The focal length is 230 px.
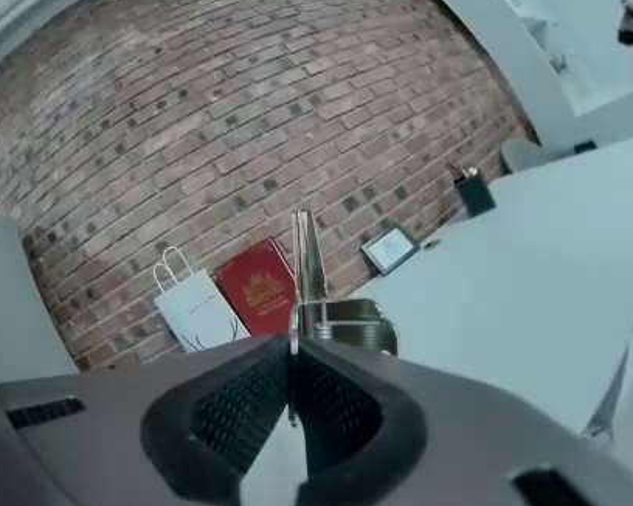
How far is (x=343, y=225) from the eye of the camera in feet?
2.292

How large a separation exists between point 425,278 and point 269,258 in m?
0.373

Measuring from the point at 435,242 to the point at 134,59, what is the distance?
118.9 cm

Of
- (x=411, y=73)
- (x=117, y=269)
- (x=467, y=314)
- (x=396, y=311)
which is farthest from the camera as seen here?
(x=411, y=73)

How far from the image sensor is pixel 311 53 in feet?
2.153

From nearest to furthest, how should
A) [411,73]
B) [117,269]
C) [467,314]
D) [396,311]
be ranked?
[467,314]
[396,311]
[117,269]
[411,73]

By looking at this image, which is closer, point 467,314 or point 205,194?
point 467,314

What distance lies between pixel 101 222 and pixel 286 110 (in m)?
0.670

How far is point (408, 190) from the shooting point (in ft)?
2.457

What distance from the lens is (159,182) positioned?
22.33 inches

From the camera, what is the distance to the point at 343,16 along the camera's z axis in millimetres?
682

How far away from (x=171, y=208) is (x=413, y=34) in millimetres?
1218

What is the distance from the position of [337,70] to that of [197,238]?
0.733 meters

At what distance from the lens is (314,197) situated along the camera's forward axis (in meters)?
0.675

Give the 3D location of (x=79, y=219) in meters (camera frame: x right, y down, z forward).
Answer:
(-0.721, -0.082, 0.508)

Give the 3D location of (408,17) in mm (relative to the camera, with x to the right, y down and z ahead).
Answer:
(471, -1072, 755)

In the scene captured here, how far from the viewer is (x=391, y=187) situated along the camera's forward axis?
73.4 centimetres

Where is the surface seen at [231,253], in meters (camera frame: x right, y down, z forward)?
(-0.234, 0.005, 0.626)

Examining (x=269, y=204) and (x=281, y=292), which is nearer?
(x=281, y=292)

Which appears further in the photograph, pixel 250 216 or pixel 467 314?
pixel 250 216

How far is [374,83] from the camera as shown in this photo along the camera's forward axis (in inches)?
28.11

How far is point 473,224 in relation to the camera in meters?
0.621

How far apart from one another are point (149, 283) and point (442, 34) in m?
1.613
